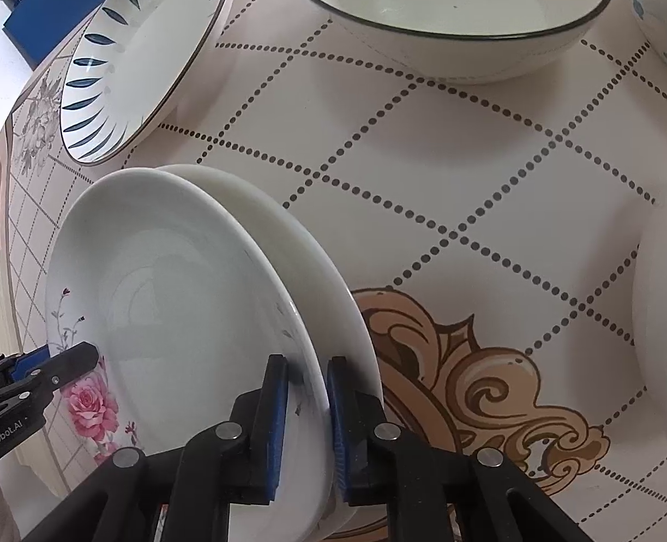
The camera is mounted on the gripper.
the point at <485, 419> range from camera ... 0.119 m.
the point at <381, 246> depth value ... 0.130 m.
the point at <358, 406> camera range ... 0.087 m.
the point at <443, 90> distance from viewpoint ... 0.115 m.
the point at <572, 127> depth (from camera) ... 0.098 m.
